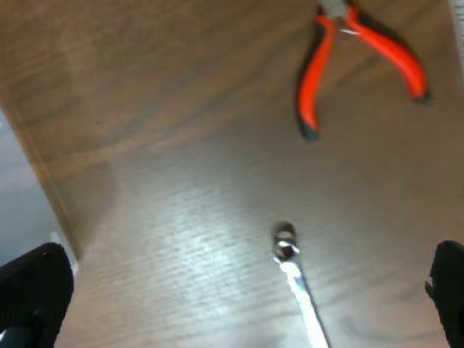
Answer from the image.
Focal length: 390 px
Prompt: Say the move that gets the fingers lined up with the pliers.
1: right by 0.060 m; up by 0.040 m
2: left by 0.060 m; down by 0.040 m
3: left by 0.060 m; up by 0.040 m
4: right by 0.060 m; down by 0.040 m
Response: 1

Prompt: 0.4 m forward along the gripper axis — would that still leave it short of the chrome wrench?
1: No
2: Yes
Response: 1

Prompt: Horizontal alignment with the chrome wrench requires moving which way, left or right?
1: left
2: right
Response: 2

